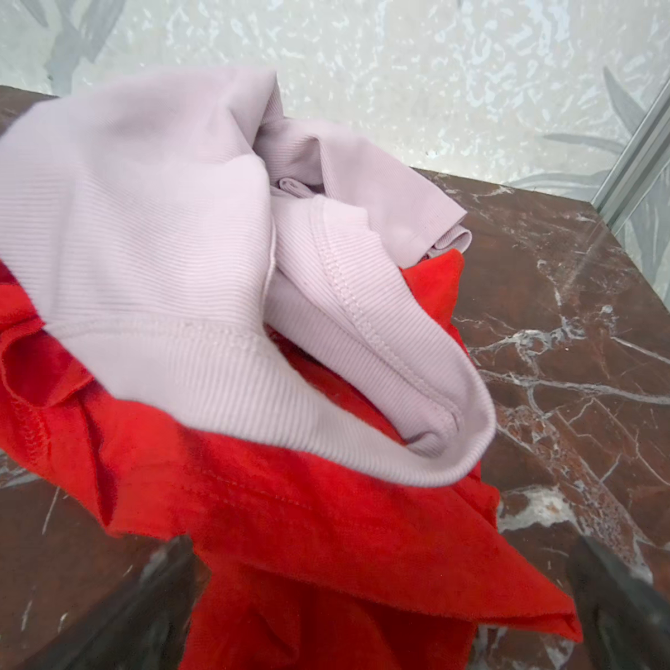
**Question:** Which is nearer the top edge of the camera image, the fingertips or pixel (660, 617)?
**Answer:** the fingertips

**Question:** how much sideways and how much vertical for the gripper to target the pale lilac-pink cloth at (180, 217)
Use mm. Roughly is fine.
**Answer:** left 64 millimetres and up 64 millimetres

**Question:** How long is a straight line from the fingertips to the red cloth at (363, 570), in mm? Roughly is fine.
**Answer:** about 32 millimetres

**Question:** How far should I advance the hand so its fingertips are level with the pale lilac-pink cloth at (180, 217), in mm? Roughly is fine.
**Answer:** about 70 millimetres

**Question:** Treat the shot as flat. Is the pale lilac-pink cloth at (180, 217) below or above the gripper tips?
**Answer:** above

